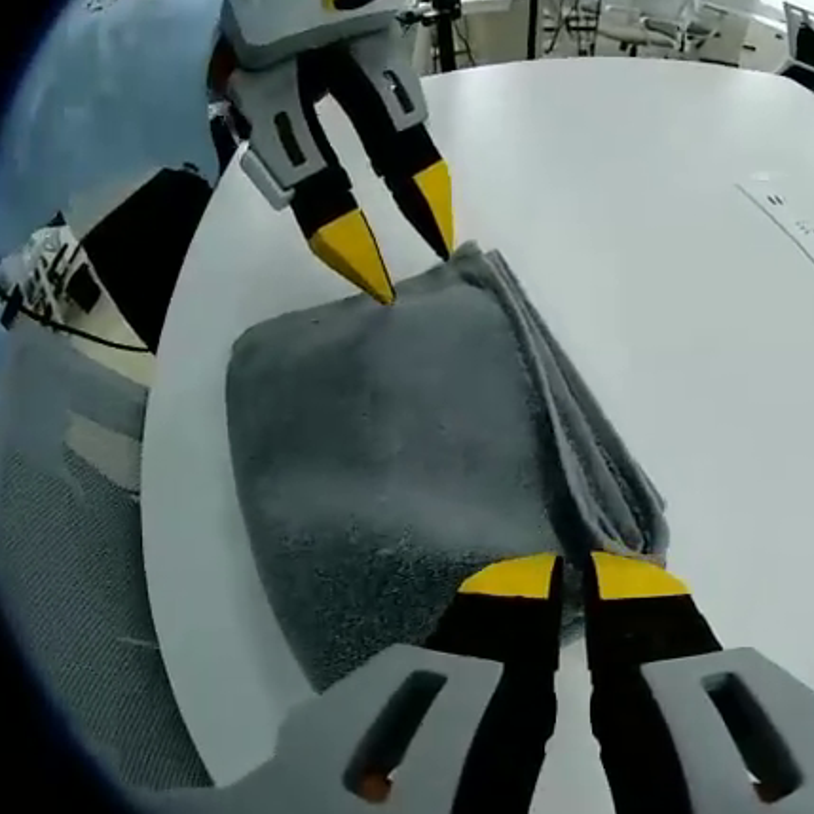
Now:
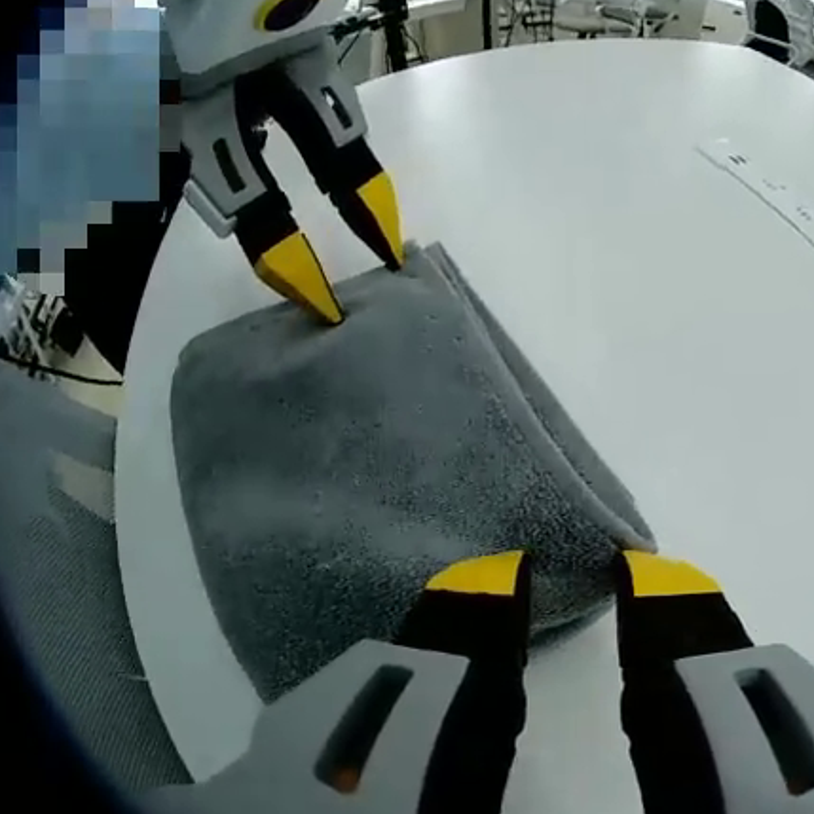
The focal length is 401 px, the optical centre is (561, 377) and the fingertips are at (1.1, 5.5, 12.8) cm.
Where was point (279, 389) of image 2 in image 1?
[341, 379]
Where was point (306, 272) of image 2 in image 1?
[363, 250]
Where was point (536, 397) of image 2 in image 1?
[581, 404]
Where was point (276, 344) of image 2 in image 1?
[335, 339]
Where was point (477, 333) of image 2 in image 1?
[529, 338]
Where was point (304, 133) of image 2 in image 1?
[364, 115]
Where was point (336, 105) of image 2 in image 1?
[398, 89]
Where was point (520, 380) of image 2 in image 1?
[568, 387]
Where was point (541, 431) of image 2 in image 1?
[583, 437]
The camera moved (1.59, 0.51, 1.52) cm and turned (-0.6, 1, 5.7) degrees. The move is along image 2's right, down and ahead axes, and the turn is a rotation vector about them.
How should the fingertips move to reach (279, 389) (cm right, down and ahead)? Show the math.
Match in image 1: (341, 379)
Lens distortion: too large to triangulate
Depth ~ 14.0 cm
Right of the camera ~ -12.0 cm
Down from the camera ~ 0.5 cm
From the fingertips = (right, down, depth) - fingertips = (-12.0, 0.5, 14.0) - (1.1, 5.5, 12.8) = (-13.1, -5.0, 1.2) cm
Between the fingers? no
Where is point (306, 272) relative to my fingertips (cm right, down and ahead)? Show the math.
Match in image 1: (363, 250)
Lens distortion: too large to triangulate
Depth ~ 14.0 cm
Right of the camera ~ -10.8 cm
Down from the camera ~ -4.4 cm
From the fingertips = (right, down, depth) - fingertips = (-10.8, -4.4, 14.0) - (1.1, 5.5, 12.8) = (-11.9, -9.9, 1.2) cm
Between the fingers? no
